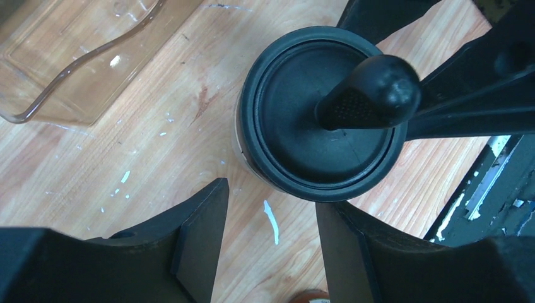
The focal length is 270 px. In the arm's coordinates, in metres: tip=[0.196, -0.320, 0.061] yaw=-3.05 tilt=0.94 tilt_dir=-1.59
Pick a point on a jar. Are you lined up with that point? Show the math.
Jar: pixel (313, 121)
Going straight down, the gripper lands at: (271, 188)
Offset right in the image ~ 0.004 m
Offset up in the image ~ 0.027 m
Image right, in the arm's axes = (cos(yaw), sin(yaw)) = (cos(-3.05), sin(-3.05)) = (-0.996, -0.091)
Image up, in the arm's axes = (-sin(yaw), cos(yaw)) = (0.091, -0.996)
Move = offset right * image right + offset up * image up = 0.004 * (-0.996, -0.091) + 0.027 * (0.091, -0.996) = (-0.002, -0.027) m
New position = tip + move = (0.196, -0.320) + (-0.002, -0.027) = (0.194, -0.347) m
Distance to move = sqrt((-0.002)**2 + (-0.027)**2) = 0.027 m
Lined up (within 0.02 m)? 0.027 >= 0.02, so no
